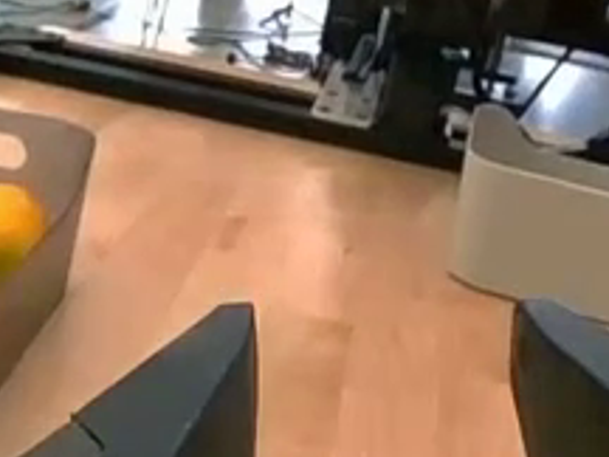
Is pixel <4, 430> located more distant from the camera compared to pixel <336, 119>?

no

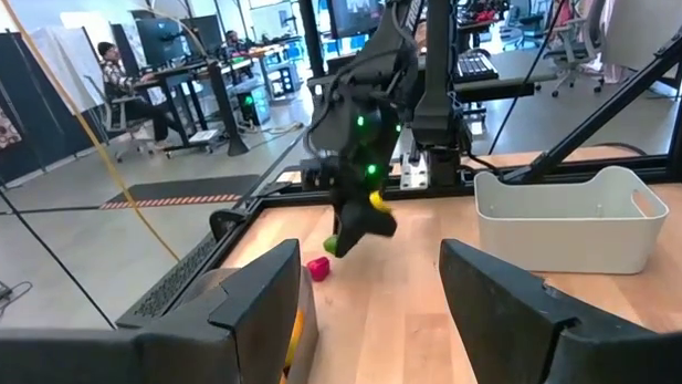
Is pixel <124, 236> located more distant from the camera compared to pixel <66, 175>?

no

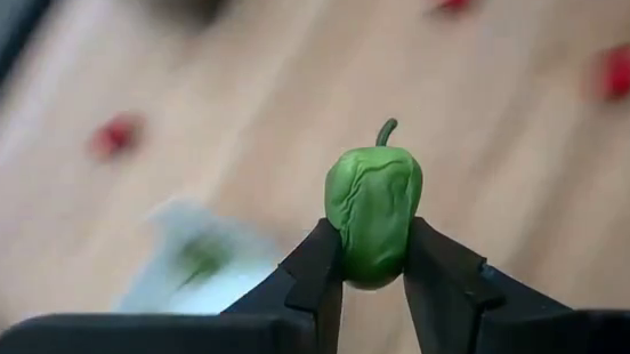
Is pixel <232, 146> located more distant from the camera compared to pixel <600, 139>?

yes

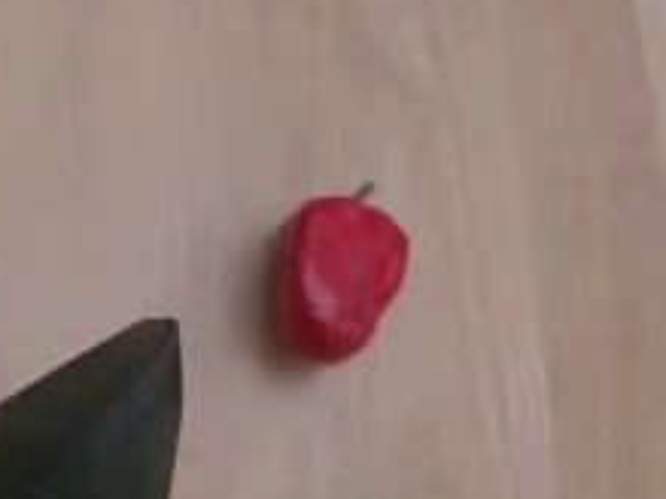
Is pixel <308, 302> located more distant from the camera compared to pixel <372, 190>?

no

